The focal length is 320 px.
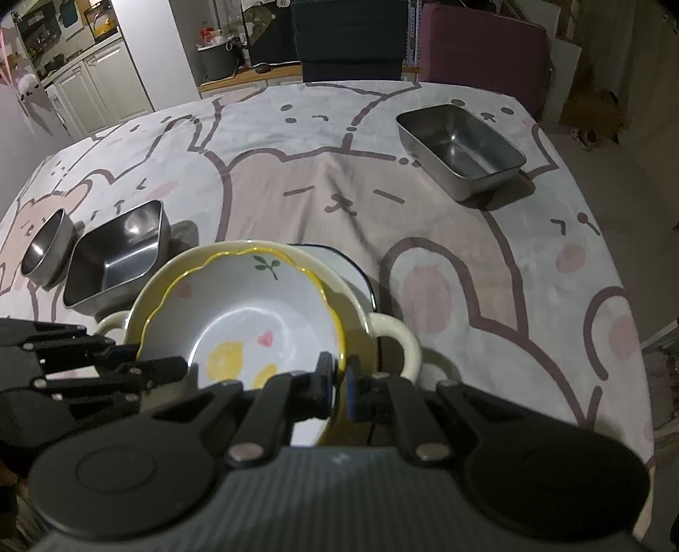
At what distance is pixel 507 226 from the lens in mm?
288

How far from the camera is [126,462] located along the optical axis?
0.044 meters

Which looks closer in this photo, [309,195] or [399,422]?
[399,422]

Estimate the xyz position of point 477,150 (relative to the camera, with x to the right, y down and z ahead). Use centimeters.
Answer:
(17.1, -17.1, 33.8)

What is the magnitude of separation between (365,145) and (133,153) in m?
0.408

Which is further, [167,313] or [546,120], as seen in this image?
[546,120]

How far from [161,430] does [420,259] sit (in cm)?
25.3

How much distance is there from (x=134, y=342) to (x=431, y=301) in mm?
230

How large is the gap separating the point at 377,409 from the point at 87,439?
0.264 feet

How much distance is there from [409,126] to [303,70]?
2.967ft

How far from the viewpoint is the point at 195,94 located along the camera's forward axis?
1.756 metres

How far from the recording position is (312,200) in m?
0.322

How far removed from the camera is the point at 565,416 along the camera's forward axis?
0.192m

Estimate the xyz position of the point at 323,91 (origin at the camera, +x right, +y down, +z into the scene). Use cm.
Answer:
(-2.8, -33.4, 45.9)

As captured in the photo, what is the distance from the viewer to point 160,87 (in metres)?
1.654

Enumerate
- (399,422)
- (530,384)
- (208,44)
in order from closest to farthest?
(399,422) → (530,384) → (208,44)

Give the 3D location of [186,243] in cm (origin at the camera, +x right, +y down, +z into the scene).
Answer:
(-16.5, -4.9, 30.9)

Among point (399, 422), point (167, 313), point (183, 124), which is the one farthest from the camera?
point (183, 124)

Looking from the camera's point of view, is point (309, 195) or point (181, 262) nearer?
point (181, 262)

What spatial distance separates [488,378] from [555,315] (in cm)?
9.4

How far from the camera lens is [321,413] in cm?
9.4

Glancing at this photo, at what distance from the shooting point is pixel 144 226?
0.984ft

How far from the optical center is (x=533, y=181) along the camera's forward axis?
1.054 ft
